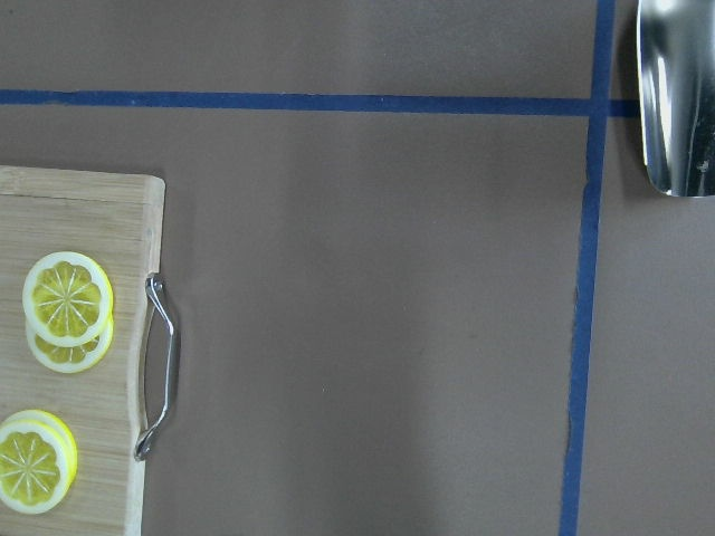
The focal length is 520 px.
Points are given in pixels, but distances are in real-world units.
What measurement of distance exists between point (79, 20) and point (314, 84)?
0.542 ft

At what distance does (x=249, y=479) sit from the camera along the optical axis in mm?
330

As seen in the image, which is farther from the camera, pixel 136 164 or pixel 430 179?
pixel 136 164

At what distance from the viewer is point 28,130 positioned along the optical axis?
34.5 centimetres

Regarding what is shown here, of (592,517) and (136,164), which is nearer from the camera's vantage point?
(592,517)

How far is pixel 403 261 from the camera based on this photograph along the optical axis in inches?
12.42

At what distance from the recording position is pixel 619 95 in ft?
0.976

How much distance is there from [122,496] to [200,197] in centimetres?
19.5

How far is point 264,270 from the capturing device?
1.071 ft

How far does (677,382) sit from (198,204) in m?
0.308

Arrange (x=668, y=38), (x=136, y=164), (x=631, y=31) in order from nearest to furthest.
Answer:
(x=668, y=38) → (x=631, y=31) → (x=136, y=164)

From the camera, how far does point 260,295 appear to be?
12.88 inches

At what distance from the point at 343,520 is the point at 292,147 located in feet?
0.773

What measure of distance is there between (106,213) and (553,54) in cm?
28.7

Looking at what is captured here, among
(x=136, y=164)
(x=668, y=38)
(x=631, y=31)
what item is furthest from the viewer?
(x=136, y=164)

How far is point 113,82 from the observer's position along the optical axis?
337 mm

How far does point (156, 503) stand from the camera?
337 mm

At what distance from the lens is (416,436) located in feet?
1.039

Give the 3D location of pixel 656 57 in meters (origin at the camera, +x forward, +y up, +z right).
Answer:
(0.277, 0.113, 0.160)

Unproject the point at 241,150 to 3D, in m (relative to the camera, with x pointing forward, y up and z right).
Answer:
(0.327, 0.074, -0.074)

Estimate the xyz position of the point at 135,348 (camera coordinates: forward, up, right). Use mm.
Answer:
(324, -52, -140)

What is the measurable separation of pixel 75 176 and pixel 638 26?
340mm

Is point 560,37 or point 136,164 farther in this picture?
point 136,164
